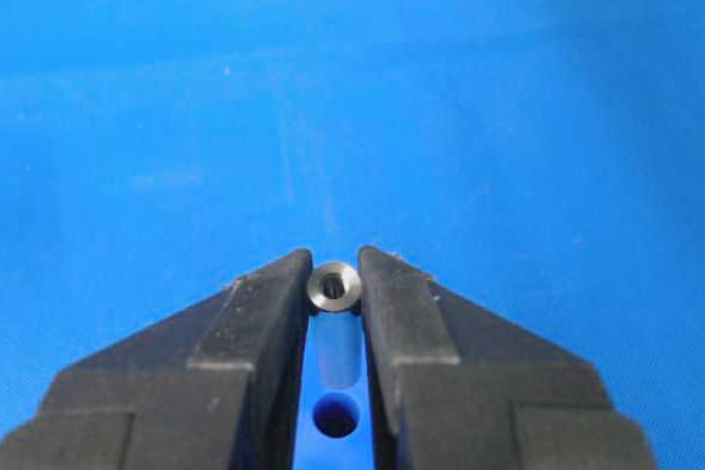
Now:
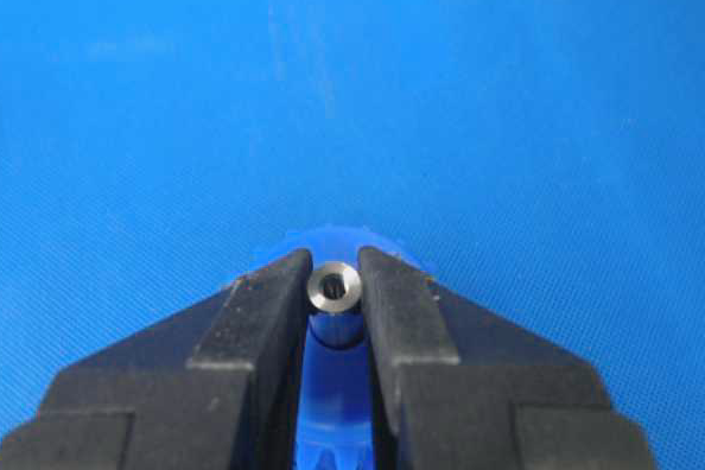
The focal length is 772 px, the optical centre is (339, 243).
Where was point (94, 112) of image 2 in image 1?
[138, 232]
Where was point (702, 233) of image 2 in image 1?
[640, 335]
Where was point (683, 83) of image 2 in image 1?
[626, 207]
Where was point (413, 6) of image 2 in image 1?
[402, 141]
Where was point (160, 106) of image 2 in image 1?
[192, 227]
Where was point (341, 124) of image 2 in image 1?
[341, 242]
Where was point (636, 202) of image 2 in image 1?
[586, 309]
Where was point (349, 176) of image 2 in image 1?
hidden
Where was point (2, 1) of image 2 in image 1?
[64, 138]
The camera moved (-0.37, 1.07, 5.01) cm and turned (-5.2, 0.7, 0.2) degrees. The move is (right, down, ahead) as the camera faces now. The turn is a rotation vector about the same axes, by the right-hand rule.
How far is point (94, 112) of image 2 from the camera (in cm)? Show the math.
Same point in image 1: (138, 232)
Lens distortion: small
Without the rotation = (138, 232) rotated by (5.2, -0.7, -0.2) degrees = (127, 162)
Shift in y = 162 - 112 = 50 px
Pixels from centre = 162 - 243 = -81 px
Depth = (focal length * move down - pixels from centre * move ahead) / shift = (772 * 1.07 - (-81) * 5.01) / 50 = (826.04 - (-405.81)) / 50 = 1231.85 / 50 = 24.6 cm
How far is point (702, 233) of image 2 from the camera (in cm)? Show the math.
Same point in image 1: (640, 335)
Lens distortion: small
Without the rotation = (640, 335) rotated by (5.2, -0.7, -0.2) degrees = (627, 263)
Shift in x = 627 - 702 = -75 px
Pixels from centre = 627 - 339 = 288 px
Depth = (focal length * move right - pixels from centre * move ahead) / shift = (772 * (-0.37) - 288 * 5.01) / (-75) = (-285.64 - 1442.88) / (-75) = -1728.52 / (-75) = 23.0 cm
